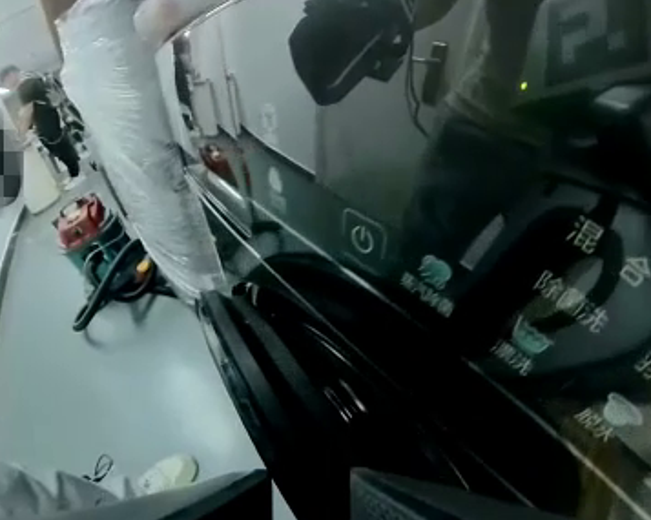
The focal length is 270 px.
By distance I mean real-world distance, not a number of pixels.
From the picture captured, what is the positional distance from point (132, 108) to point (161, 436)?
924 millimetres

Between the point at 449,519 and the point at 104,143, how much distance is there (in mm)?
905

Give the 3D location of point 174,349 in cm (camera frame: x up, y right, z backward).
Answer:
(-32.5, -59.5, -95.2)

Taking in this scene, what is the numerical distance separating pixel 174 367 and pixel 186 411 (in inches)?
7.61

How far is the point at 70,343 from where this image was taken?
3.176 feet

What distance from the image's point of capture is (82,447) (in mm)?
641

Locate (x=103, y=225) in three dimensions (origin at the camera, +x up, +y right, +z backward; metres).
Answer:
(0.198, -0.945, -1.024)

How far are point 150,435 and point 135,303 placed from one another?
2.119ft

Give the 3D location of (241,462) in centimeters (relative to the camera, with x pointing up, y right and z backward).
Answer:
(-58.5, -25.4, -64.7)

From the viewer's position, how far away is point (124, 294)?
105.8cm

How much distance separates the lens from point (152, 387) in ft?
2.73

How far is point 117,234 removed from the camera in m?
1.11

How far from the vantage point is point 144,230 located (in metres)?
0.74

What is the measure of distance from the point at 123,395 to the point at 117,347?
236 mm

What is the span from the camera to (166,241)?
26.69 inches

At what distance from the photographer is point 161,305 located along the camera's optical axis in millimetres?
1121

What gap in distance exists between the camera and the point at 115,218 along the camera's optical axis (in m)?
1.09

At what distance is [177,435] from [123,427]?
0.770ft
